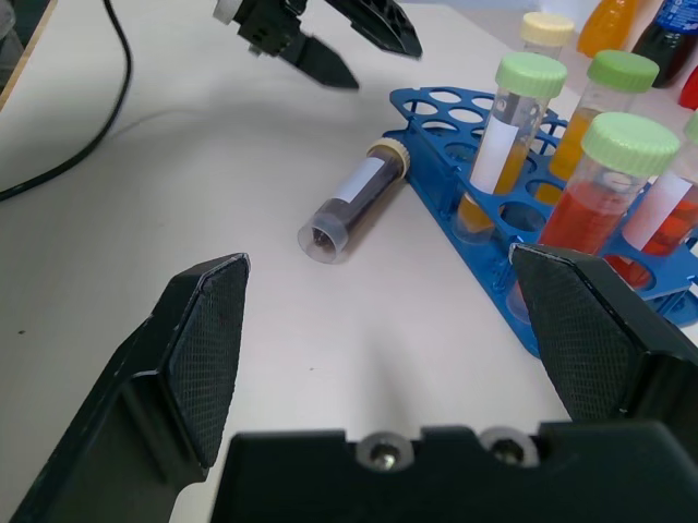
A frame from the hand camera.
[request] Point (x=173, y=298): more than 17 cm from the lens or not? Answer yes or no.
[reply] no
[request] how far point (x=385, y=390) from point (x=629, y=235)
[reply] roughly 16.3 cm
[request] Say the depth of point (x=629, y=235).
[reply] Point (x=629, y=235) sits about 24.0 cm away.
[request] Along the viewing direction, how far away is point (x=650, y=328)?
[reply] Approximately 6.4 cm.
